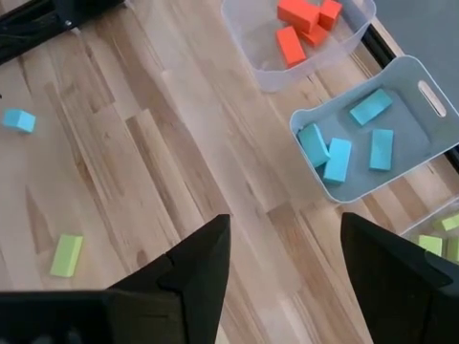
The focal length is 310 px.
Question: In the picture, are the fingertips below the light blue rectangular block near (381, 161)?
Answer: Yes.

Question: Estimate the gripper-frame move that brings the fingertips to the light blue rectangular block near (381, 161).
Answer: The gripper should go 16.5 centimeters right, 8.6 centimeters down and 33.2 centimeters forward.

